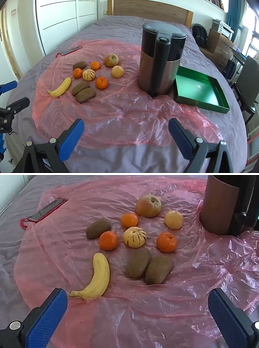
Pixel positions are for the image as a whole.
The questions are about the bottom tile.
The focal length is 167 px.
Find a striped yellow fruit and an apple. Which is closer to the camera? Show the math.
Striped yellow fruit: at (134, 236), depth ≈ 37.0 cm
Apple: at (148, 205), depth ≈ 45.4 cm
Comparison: 37.0 < 45.4
Answer: striped yellow fruit
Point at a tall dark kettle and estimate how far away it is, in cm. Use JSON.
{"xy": [234, 188], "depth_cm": 31.2}
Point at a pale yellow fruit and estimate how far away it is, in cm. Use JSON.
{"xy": [173, 219], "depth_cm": 41.8}
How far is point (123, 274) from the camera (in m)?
0.331
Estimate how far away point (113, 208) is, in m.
0.491
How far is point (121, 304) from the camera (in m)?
0.266
